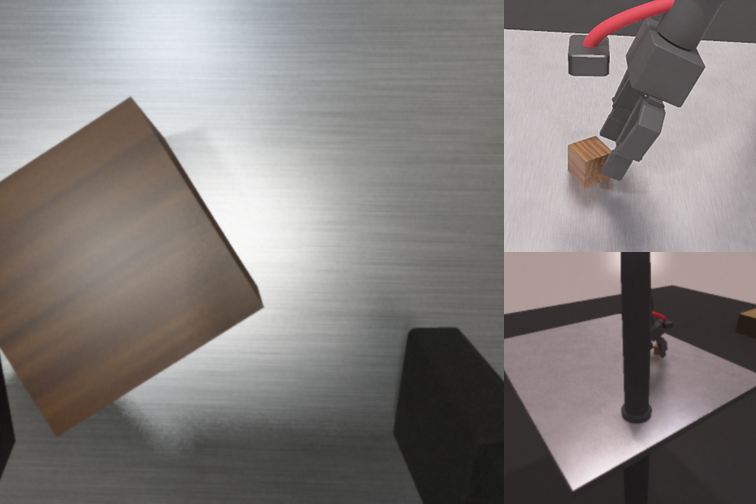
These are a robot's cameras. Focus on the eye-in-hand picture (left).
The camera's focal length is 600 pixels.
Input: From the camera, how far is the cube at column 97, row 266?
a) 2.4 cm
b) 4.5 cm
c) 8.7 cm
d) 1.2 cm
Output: c)
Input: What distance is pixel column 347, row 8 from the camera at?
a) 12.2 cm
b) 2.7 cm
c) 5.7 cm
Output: a)
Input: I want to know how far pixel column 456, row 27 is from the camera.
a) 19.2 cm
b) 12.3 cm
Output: b)
